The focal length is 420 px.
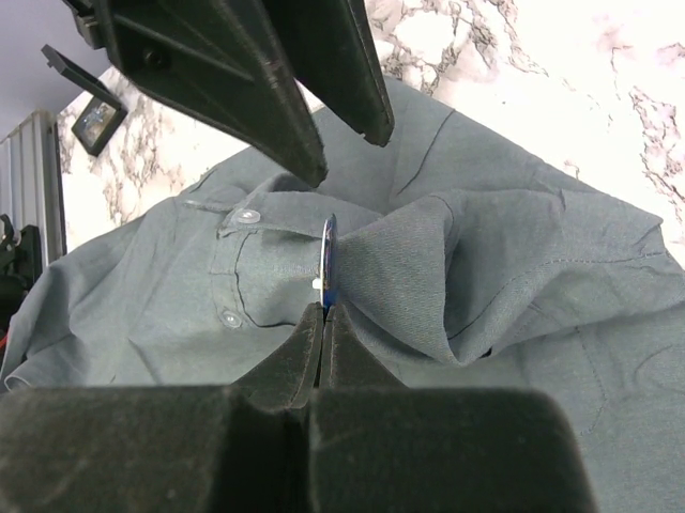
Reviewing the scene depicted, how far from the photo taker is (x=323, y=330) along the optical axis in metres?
0.117

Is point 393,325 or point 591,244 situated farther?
point 591,244

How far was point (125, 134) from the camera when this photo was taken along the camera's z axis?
0.492 meters

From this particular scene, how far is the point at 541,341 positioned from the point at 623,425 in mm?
58

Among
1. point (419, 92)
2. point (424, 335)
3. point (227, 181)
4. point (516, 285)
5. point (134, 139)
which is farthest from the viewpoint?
point (134, 139)

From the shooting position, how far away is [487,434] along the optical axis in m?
0.032

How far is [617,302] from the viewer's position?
8.51 inches

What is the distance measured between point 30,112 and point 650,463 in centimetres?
79.4

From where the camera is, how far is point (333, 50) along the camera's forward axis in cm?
14.8

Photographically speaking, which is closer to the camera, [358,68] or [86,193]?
[358,68]

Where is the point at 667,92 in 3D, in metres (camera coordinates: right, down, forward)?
(0.194, -0.100, 0.250)

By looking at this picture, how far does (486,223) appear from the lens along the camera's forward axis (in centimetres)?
24.1

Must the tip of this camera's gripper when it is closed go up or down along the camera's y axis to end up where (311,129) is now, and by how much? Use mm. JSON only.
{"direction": "up", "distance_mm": 59}

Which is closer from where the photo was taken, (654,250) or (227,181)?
(654,250)

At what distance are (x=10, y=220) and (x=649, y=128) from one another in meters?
0.672

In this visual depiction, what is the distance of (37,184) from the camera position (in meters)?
0.557

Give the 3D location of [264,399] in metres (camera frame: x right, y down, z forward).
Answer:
(-0.013, 0.024, 0.070)

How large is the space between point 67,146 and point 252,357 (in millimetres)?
428

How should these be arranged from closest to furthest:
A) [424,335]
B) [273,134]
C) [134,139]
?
[273,134] < [424,335] < [134,139]

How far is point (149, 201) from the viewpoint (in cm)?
44.3

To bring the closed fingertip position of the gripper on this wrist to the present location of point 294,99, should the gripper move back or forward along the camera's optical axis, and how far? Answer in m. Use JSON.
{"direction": "back", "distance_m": 0.026}

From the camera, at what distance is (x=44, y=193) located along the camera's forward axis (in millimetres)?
543

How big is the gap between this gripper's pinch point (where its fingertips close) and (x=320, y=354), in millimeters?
50

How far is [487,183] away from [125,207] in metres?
0.383

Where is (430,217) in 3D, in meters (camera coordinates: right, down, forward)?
(0.039, -0.019, 0.190)

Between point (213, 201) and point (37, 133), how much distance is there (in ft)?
1.411

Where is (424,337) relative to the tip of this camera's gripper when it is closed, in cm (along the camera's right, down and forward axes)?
(3.9, 1.3, 2.5)
